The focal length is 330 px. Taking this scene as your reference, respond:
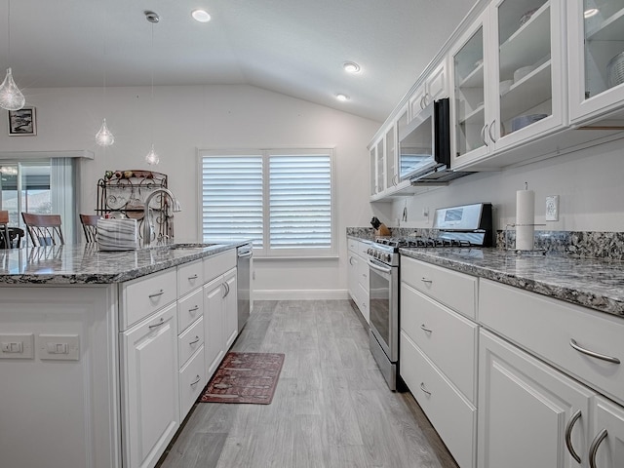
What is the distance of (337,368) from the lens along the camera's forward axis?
237 centimetres

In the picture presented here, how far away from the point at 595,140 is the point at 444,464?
148 cm

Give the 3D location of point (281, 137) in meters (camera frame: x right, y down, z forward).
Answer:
(-0.43, -1.35, 4.65)

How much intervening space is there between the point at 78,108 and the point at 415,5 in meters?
4.81

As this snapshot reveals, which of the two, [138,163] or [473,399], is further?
[138,163]

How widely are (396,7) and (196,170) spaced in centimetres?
332

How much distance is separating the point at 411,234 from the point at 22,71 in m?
5.31

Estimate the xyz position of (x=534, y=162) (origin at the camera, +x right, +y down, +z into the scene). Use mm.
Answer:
(1162, -374, 1729)

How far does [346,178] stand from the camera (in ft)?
15.3

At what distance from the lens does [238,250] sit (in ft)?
9.55

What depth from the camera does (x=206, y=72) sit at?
169 inches

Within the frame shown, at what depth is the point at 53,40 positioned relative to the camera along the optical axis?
11.6 ft

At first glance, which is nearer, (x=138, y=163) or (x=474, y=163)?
(x=474, y=163)

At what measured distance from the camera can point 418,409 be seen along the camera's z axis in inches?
72.2

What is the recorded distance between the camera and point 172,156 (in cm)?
469

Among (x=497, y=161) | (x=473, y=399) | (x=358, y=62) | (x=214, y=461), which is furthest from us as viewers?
(x=358, y=62)

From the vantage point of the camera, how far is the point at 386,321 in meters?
2.13

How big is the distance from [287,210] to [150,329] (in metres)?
3.47

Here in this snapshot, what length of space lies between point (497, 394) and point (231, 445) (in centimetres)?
119

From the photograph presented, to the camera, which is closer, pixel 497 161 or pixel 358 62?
pixel 497 161

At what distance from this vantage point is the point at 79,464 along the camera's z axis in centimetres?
105

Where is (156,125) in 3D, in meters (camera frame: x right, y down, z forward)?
(-2.21, -1.54, 4.71)

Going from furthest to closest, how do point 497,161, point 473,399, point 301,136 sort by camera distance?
point 301,136
point 497,161
point 473,399
